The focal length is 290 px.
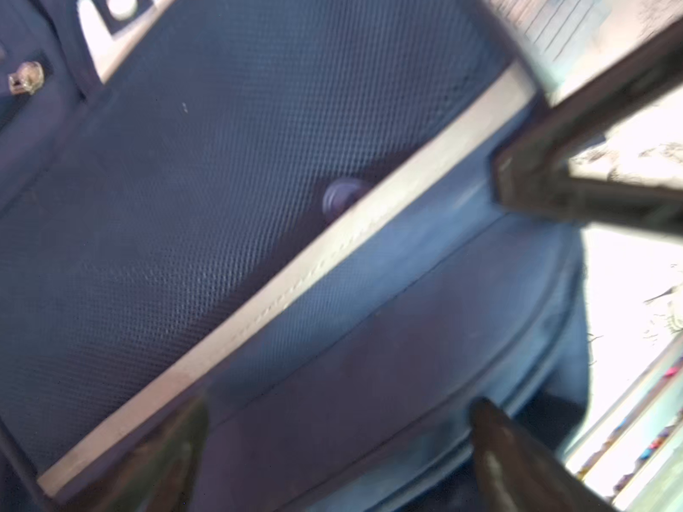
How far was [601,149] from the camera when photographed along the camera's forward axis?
9.83 inches

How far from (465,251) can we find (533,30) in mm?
246

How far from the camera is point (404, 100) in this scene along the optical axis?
0.280 feet

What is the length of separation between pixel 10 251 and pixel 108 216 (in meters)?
0.061

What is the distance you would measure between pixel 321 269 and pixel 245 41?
7.9 centimetres

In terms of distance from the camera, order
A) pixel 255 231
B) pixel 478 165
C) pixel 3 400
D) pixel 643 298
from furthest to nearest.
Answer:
1. pixel 643 298
2. pixel 3 400
3. pixel 255 231
4. pixel 478 165

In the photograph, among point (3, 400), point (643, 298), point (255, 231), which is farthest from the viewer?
point (643, 298)

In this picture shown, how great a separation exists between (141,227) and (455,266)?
0.121m

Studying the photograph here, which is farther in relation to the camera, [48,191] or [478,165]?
[48,191]

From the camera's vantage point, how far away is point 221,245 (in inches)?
4.20

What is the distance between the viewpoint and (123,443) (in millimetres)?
112

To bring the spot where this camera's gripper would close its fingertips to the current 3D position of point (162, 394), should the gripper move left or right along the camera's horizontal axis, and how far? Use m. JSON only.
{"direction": "left", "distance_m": 0.065}

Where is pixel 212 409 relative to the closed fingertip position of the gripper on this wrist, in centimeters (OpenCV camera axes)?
(-4.6, 0.4, 1.2)

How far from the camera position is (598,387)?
23.7 cm

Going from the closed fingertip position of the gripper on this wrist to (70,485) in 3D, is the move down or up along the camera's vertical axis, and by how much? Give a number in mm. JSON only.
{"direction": "down", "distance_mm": 39}

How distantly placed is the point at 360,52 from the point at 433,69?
2.3 centimetres

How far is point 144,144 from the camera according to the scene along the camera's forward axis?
4.60 inches

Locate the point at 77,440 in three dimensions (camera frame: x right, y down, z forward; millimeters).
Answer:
(-108, 71, 117)

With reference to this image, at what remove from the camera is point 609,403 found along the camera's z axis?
0.779 feet

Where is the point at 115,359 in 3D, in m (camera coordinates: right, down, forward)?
(-0.092, 0.039, 0.117)

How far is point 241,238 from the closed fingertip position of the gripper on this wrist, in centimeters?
6.5

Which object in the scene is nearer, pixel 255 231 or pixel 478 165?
pixel 478 165

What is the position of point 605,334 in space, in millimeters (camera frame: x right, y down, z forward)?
(216, 59, 240)

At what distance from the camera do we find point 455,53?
80 millimetres

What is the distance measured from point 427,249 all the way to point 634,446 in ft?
0.973

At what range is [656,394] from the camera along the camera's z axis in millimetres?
244

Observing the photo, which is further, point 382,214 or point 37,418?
point 37,418
